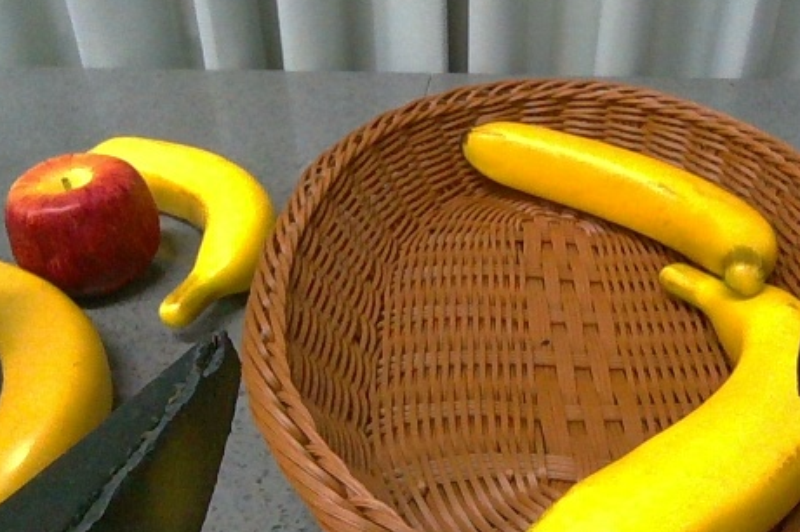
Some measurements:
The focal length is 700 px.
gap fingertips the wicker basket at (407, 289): 250 mm
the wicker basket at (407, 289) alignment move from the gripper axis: left by 25 mm, down by 147 mm
